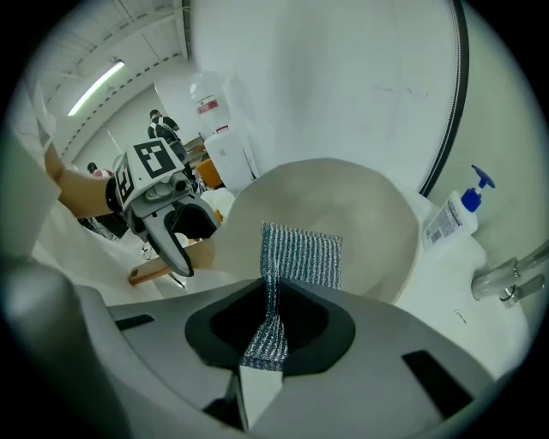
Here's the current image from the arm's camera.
| the scrubber at <296, 256> distance from lens (centimetres) | 12.1 |
| dist the scrubber at <296, 256> to the spot at <206, 111> (centimetres) | 118.1 |
| far object the spot at <237, 288> vs the spot at <172, 171> | spot at <172, 171> |
| more distant: the spot at <265, 161> or the spot at <194, 237> | spot at <265, 161> |
| which farther the spot at <290, 179> or the spot at <206, 111> | spot at <206, 111> |
